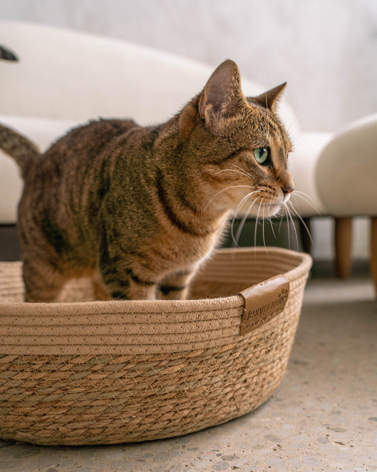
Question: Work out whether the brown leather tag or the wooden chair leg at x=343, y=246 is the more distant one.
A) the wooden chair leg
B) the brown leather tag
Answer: A)

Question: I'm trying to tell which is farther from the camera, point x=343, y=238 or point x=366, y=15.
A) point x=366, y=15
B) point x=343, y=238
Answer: A)

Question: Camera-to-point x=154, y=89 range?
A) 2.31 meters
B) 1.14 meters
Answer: B)

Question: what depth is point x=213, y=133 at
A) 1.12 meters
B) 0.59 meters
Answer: B)

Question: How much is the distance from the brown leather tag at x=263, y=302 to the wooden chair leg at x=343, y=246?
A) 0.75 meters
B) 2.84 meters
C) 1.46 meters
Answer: A)

